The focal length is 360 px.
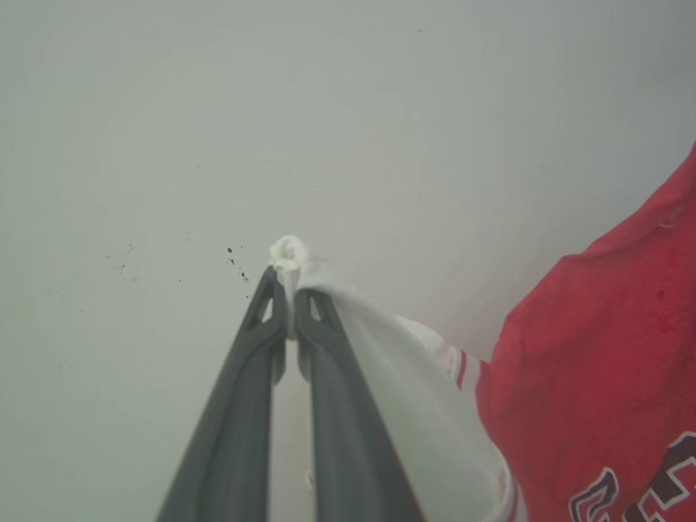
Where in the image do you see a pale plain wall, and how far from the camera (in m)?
[61, 145], 0.268 m

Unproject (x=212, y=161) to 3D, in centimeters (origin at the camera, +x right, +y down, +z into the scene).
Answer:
(-11.9, -8.9, 30.1)

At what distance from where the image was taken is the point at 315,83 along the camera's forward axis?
0.32 m

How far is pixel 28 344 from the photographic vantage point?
267 millimetres

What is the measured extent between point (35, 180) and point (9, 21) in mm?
136

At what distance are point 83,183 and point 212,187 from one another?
0.354ft

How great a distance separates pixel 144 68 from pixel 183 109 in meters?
0.05

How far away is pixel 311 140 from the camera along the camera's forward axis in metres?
0.32

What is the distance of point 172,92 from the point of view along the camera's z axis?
0.945 feet

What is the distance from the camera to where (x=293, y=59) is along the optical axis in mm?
312

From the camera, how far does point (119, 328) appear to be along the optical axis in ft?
0.95

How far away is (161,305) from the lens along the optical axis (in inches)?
11.89

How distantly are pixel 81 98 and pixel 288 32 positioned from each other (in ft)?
0.62

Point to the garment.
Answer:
[625,349]

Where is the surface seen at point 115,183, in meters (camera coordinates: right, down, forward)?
(-0.199, -0.067, 0.281)

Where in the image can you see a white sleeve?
[394, 363]

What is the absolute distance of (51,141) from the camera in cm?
26.6
